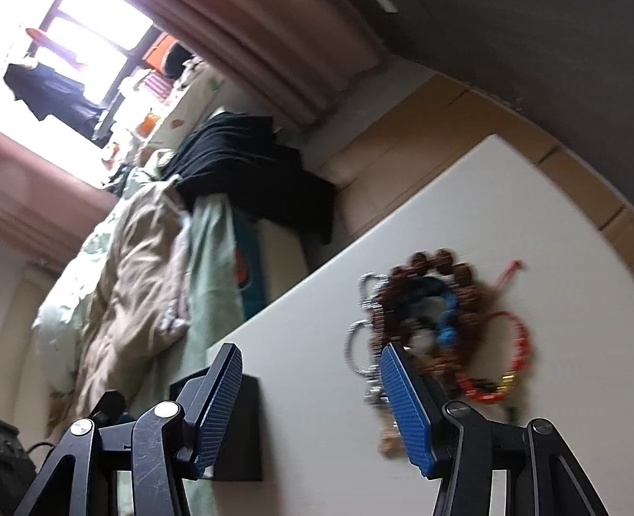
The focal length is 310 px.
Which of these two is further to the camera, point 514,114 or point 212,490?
point 514,114

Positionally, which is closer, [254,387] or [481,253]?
[481,253]

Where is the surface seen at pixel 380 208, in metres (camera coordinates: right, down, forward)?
(0.200, -0.155, 0.945)

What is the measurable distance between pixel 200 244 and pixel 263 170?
0.38 m

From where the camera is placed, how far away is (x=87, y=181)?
146.8 cm

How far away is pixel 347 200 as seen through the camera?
1.08m

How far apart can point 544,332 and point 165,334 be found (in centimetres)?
50.9

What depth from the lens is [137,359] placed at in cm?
47.4

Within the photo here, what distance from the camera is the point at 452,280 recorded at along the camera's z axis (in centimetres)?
19.8

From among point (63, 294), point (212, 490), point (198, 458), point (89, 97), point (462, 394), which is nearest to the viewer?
point (198, 458)

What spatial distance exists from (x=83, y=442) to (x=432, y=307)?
0.699 ft

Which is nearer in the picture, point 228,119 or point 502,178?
point 502,178

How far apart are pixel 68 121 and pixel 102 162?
65.2 centimetres

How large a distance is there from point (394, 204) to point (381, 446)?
31.73 inches

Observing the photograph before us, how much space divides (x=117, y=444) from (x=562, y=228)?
25.6cm

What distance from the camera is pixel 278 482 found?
0.734 ft

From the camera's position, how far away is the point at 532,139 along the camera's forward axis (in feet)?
2.12

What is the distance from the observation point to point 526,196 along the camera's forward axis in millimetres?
191

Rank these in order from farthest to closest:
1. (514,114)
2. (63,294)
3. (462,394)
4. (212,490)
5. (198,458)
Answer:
(63,294), (514,114), (212,490), (462,394), (198,458)

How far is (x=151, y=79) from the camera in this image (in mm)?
1753

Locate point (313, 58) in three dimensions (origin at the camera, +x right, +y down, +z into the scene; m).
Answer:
(-0.009, -0.953, 1.243)

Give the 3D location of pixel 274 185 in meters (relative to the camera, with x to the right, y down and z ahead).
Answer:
(-0.127, -0.219, 0.903)

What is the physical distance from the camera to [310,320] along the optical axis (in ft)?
0.97
